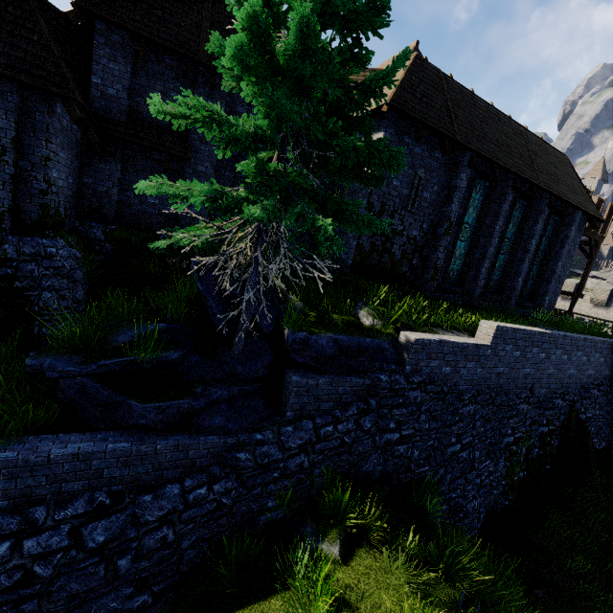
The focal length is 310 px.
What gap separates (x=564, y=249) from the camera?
1650 centimetres

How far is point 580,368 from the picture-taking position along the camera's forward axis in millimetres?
11734

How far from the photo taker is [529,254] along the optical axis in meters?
15.3

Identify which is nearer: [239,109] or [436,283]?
[239,109]

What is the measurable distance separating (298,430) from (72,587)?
14.0 feet

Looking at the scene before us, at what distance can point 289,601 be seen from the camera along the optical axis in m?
4.50

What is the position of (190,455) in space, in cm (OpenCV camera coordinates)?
(-219, 280, 577)

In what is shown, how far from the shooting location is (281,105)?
431 centimetres

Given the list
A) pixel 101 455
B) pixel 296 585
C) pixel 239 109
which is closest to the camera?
pixel 296 585

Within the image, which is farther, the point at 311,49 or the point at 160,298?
the point at 160,298

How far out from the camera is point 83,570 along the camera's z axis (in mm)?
4863

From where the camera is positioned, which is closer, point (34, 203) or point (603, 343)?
point (34, 203)

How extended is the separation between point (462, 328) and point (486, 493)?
5293mm

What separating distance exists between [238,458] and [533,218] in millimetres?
17103

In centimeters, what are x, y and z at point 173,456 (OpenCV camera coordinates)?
(-244, 275, 563)

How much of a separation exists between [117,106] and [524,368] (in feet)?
50.9

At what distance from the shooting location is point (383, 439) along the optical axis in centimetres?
741

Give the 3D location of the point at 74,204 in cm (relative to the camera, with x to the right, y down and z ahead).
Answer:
(-738, -324, 973)

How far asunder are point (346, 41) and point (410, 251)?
8321 millimetres

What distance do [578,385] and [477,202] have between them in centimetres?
843

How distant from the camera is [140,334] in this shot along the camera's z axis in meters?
5.91

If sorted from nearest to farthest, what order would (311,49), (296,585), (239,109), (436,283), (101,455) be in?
(311,49) < (296,585) < (101,455) < (239,109) < (436,283)

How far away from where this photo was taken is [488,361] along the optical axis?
9055mm
